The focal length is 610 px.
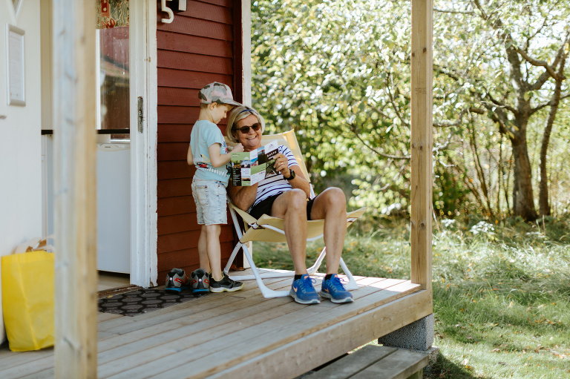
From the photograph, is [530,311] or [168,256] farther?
[530,311]

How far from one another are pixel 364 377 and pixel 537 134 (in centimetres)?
532

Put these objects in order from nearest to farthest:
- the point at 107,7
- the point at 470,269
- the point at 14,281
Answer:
1. the point at 14,281
2. the point at 107,7
3. the point at 470,269

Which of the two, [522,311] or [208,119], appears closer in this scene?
[208,119]

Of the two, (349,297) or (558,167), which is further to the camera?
(558,167)

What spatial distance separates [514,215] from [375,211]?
67.1 inches

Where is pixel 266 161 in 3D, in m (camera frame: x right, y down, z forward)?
(-0.10, -0.15, 3.25)

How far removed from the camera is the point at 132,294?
3.47 m

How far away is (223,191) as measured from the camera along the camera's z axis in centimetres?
345

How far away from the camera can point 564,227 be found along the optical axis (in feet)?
20.8

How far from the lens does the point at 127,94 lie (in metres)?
3.87

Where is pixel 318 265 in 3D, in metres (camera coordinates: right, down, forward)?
(0.21, 0.48, 3.84)

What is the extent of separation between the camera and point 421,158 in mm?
3422

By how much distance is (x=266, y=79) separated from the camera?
321 inches

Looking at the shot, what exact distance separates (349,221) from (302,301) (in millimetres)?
643

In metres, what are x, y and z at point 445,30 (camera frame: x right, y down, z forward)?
(1.66, -1.65, 6.27)

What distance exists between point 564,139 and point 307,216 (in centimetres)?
476

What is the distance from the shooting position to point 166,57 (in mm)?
3785

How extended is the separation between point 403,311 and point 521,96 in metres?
4.13

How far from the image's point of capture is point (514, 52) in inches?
257

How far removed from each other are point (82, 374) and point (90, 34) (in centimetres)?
97

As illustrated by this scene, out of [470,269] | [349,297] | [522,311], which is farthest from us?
[470,269]

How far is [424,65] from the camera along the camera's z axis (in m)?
3.39
